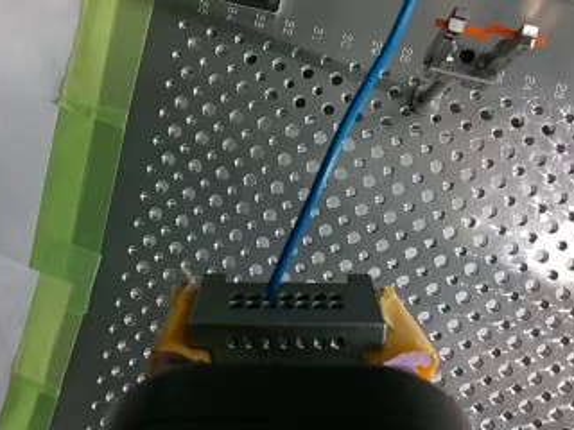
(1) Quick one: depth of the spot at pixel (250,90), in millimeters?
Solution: 371 mm.
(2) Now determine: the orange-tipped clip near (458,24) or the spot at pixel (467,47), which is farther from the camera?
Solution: The spot at pixel (467,47).
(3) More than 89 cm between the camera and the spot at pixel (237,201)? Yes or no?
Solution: No.
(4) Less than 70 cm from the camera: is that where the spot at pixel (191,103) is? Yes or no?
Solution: Yes.
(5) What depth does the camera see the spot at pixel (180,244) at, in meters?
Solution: 0.383 m.
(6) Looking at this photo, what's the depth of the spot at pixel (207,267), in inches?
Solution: 15.0 in.
